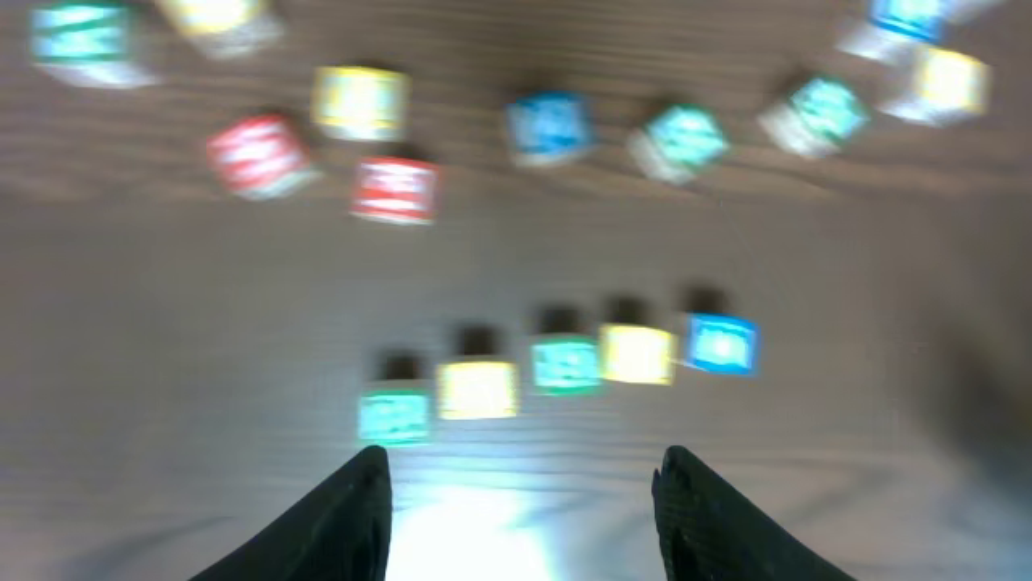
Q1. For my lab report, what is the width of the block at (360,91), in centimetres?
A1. 5.1 centimetres.

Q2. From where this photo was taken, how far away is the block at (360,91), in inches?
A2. 10.5 inches.

